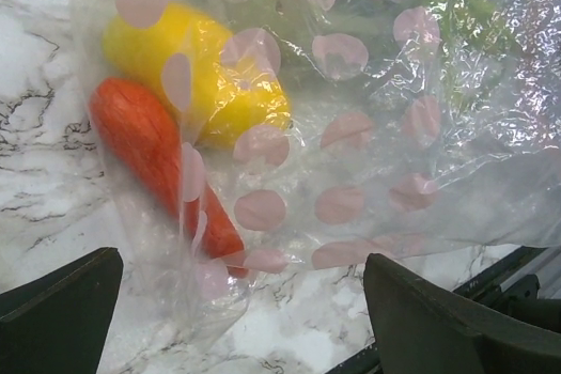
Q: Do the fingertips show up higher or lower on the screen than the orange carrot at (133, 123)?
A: lower
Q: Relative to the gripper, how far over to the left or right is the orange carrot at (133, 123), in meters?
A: left 0.057
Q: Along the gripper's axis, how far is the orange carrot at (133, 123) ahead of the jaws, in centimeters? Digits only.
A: 9.1
